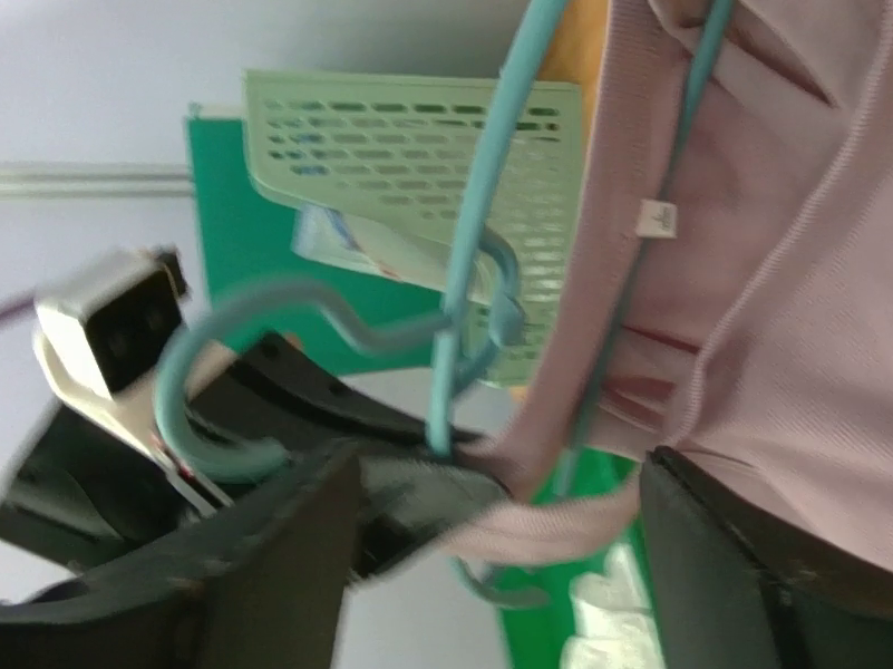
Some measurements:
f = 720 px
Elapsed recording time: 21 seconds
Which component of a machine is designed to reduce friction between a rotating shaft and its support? A bearing
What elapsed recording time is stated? The stated elapsed recording time is 21 seconds.
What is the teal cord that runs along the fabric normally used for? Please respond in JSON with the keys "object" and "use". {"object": "teal cord", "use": "tying or drawing something closed"}
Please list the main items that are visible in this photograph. Pink fabric, teal cord, pale green perforated plastic item, green surfaces, black mechanical parts
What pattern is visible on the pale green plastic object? Rows of elongated holes
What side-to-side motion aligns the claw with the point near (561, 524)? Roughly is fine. Right: 2cm.
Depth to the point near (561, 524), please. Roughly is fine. 26cm.
